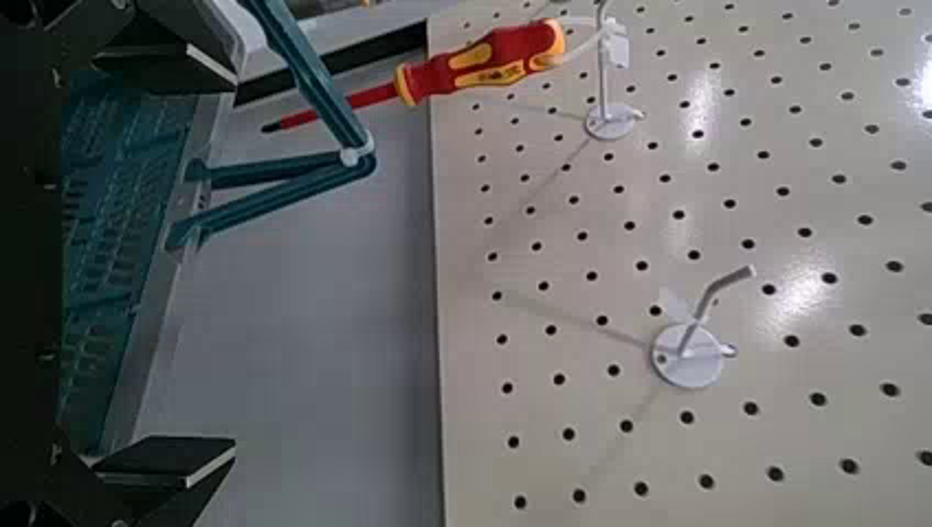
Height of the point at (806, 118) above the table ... 27 mm
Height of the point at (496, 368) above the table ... 27 mm
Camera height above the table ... 283 mm
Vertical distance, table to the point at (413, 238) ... 0 mm
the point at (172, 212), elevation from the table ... 126 mm
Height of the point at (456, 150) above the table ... 27 mm
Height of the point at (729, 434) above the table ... 27 mm
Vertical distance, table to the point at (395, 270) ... 0 mm
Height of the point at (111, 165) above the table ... 130 mm
